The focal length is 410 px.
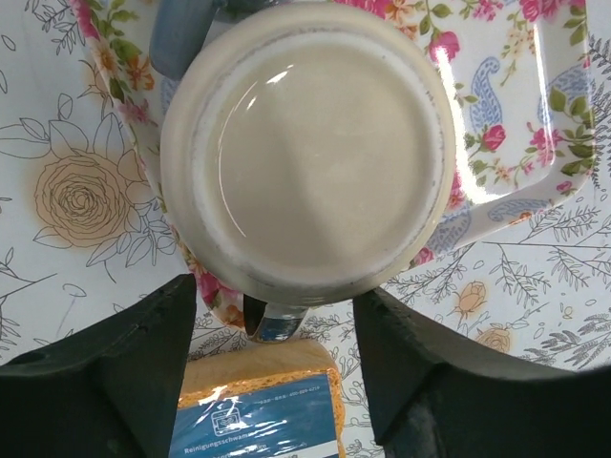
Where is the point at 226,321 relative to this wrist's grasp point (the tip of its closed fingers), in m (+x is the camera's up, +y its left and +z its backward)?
(-0.022, 0.025, -0.040)

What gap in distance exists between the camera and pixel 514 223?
0.716ft

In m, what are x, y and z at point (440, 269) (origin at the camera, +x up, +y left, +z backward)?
(-0.023, -0.075, -0.235)

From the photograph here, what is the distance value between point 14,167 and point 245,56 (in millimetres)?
128

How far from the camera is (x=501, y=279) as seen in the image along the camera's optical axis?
0.248 metres

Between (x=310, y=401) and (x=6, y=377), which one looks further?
(x=310, y=401)

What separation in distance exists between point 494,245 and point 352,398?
0.120 m

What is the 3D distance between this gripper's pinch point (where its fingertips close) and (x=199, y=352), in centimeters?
8.4

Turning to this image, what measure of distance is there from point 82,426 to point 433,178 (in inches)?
3.97

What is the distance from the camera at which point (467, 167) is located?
219 millimetres

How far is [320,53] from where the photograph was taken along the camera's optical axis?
3.96 inches

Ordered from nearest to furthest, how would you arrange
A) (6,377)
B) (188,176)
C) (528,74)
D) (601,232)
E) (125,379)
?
(6,377) < (125,379) < (188,176) < (528,74) < (601,232)

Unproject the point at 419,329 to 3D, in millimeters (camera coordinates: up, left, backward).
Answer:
(-23, -26, -95)

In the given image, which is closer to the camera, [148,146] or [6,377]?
[6,377]

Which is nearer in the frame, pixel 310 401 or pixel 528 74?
pixel 310 401

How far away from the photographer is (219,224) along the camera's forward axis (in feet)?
0.348

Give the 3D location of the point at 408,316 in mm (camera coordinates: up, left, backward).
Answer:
(-22, -25, -104)

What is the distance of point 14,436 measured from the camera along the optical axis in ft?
0.164

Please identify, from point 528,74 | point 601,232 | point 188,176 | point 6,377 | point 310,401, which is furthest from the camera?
point 601,232

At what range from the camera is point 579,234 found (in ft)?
0.836

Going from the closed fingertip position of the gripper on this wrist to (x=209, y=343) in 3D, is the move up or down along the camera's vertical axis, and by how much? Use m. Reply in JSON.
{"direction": "down", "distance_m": 0.038}

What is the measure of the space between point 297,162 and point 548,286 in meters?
0.220

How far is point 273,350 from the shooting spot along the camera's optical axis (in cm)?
20.5

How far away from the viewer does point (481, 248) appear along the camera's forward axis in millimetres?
239

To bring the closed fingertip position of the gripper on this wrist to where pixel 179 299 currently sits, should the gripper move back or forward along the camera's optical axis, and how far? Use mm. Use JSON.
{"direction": "back", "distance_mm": 28}

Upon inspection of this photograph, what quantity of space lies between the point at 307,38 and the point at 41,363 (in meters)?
0.088
